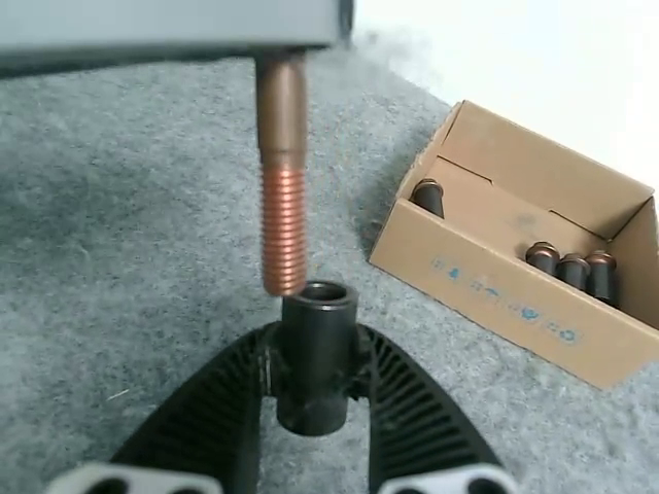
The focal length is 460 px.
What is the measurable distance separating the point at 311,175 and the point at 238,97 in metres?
0.100

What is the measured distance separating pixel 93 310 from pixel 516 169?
300 mm

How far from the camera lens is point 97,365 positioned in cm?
19.4

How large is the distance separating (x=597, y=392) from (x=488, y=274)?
0.304ft

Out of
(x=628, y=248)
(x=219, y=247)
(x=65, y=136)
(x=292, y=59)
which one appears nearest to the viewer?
(x=292, y=59)

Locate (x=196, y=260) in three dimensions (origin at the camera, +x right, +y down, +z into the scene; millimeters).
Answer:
(-77, 7, 245)

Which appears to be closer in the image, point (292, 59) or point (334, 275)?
point (292, 59)

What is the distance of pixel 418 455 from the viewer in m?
0.082

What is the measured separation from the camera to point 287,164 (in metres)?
0.089

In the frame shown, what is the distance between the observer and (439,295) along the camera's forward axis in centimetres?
26.8

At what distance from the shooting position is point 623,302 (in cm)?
28.8

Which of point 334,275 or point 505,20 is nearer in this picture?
point 334,275

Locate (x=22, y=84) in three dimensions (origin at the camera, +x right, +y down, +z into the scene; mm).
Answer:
(-211, -107, 306)

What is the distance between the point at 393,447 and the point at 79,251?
20.4 centimetres

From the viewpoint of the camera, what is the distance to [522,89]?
0.418 meters

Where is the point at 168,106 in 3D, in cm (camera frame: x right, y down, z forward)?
(-12.3, -10.0, 33.1)

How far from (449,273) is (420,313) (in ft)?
0.092

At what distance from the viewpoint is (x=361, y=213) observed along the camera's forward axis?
0.308 m

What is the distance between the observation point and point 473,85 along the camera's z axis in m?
0.439

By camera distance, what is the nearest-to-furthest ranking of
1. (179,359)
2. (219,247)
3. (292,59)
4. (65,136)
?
(292,59) → (179,359) → (219,247) → (65,136)

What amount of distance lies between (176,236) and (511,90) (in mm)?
327

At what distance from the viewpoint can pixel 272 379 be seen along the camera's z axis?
0.110 metres

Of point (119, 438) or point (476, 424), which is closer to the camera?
point (119, 438)
